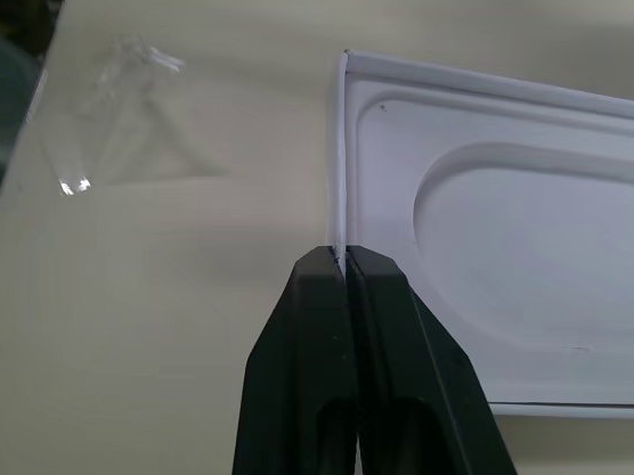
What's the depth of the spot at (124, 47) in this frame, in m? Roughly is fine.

0.15

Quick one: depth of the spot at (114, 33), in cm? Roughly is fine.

15

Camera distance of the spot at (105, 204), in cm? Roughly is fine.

13

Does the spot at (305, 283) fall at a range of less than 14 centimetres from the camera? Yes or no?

Yes.

